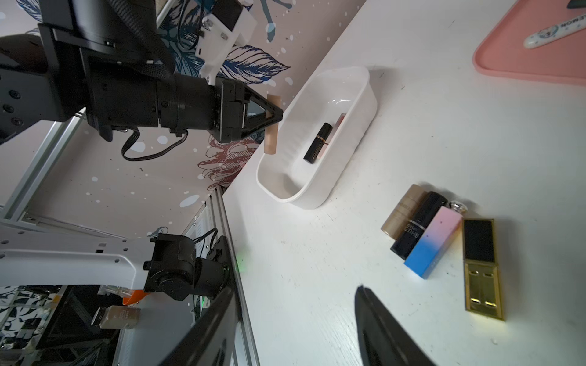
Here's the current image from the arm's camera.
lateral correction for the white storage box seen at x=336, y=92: right
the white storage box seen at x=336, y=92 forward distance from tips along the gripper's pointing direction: 38.5 cm
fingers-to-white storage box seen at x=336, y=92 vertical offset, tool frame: up: 5.2 cm
